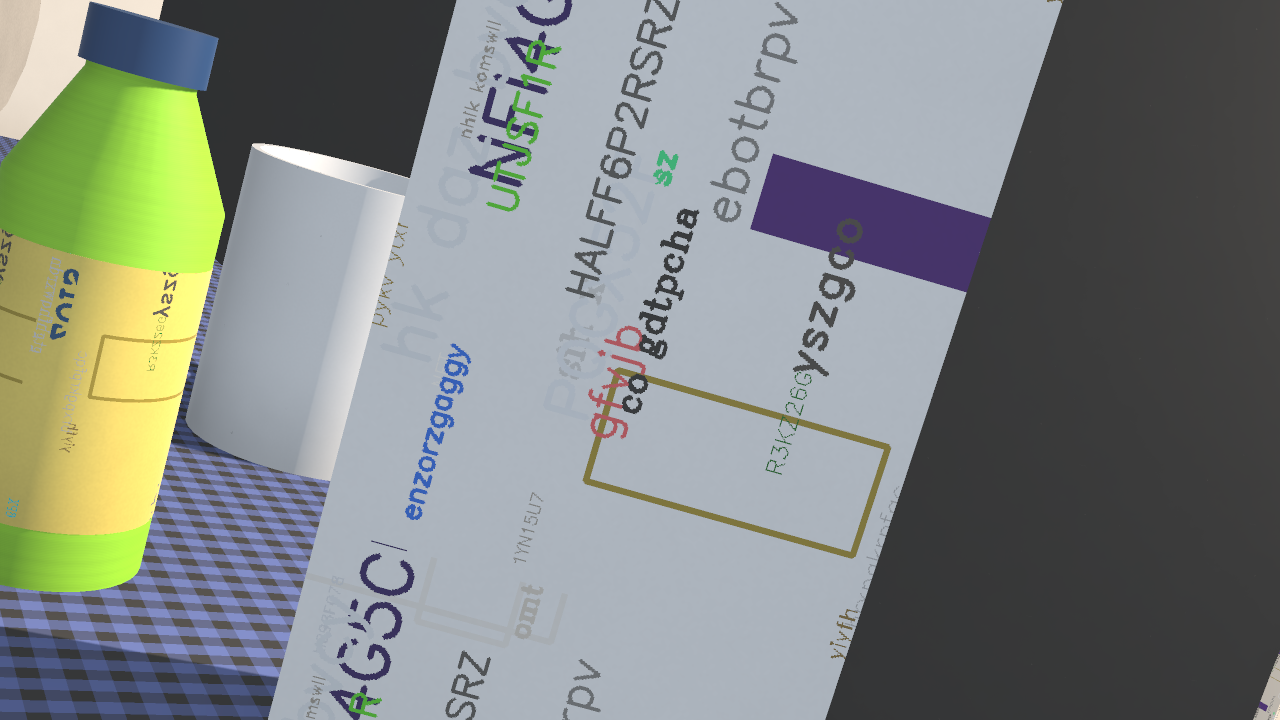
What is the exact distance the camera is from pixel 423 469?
162mm

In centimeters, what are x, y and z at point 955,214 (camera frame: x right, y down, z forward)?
(3.6, -1.6, 15.8)

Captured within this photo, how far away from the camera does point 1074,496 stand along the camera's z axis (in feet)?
8.247

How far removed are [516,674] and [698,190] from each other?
61 millimetres

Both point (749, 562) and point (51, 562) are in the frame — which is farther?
point (51, 562)

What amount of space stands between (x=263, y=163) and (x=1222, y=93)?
225.8cm

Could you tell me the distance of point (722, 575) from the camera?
16.4cm

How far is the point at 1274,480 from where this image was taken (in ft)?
7.830

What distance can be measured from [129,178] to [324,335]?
0.504ft

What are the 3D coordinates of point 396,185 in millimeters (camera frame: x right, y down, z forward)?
(-95, -68, 545)

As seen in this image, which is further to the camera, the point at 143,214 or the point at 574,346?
the point at 143,214

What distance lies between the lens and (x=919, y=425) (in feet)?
0.530

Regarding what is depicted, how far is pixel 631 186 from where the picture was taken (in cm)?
15.7

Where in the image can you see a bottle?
[101, 300]

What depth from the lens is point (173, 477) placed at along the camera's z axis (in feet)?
1.446

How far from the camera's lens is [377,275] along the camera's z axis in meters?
0.471

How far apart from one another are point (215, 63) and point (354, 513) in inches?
128.21

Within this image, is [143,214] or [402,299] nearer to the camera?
[402,299]
